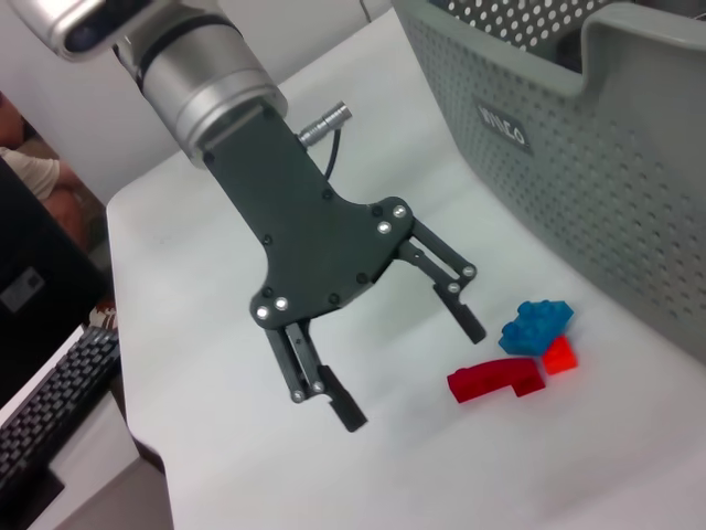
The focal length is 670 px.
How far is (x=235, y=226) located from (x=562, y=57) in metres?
0.303

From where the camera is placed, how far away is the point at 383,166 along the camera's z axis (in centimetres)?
55.3

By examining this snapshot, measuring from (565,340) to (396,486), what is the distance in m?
0.116

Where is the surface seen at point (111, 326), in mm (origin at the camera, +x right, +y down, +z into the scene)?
(-342, 79, 929)

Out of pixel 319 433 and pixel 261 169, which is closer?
pixel 261 169

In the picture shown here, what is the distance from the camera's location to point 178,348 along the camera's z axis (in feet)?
1.690

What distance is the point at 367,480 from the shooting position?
1.178 ft

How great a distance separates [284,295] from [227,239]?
31.7 centimetres

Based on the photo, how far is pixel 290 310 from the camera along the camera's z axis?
0.286 meters

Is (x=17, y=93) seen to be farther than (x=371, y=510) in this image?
Yes

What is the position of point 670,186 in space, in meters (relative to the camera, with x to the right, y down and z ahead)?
(0.108, -0.029, 0.235)

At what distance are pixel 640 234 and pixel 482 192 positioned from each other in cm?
20.1

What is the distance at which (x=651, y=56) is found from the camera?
0.638ft

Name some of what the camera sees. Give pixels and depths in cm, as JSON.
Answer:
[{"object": "red block", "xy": [496, 379], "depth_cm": 35.2}, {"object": "blue block", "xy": [537, 326], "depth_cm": 35.4}]

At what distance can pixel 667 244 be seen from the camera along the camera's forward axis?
0.862 feet

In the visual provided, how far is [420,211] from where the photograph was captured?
49.1 centimetres

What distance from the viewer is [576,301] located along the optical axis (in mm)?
374
